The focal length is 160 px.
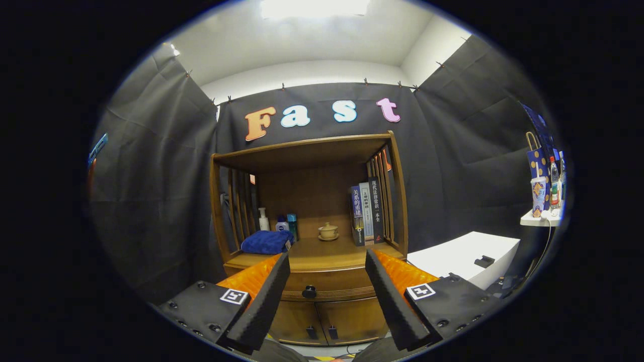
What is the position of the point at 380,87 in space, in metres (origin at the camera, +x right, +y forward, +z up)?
(0.546, 1.303, 1.163)

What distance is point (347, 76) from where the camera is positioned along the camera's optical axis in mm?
1386

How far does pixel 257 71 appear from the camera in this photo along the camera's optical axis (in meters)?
1.46

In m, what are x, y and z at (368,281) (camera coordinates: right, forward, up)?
(0.121, 0.393, -0.311)

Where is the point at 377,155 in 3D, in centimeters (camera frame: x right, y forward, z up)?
(19.3, 60.0, 14.0)

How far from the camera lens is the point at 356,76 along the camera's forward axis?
1.38 meters

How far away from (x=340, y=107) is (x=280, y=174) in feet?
3.02

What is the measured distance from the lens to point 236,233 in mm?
516

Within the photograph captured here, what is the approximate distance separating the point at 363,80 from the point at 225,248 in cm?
193.6

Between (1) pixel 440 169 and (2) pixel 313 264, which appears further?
(1) pixel 440 169

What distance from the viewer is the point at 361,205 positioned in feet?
1.84

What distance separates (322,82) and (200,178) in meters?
1.52

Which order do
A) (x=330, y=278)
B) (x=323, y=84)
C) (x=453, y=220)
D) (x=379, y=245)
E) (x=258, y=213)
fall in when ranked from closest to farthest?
1. (x=330, y=278)
2. (x=379, y=245)
3. (x=258, y=213)
4. (x=453, y=220)
5. (x=323, y=84)

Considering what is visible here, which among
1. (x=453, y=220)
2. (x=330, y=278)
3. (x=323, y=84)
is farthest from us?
(x=323, y=84)

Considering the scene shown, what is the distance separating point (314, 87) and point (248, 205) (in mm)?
1404

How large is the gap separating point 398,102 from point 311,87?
33.93 inches

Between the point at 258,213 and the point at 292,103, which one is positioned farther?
the point at 292,103

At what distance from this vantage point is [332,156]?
58.8 centimetres

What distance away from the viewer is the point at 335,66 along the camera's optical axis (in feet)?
4.67

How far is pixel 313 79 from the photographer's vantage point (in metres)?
1.39

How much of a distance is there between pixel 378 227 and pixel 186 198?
1.10 metres

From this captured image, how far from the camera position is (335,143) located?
450 millimetres
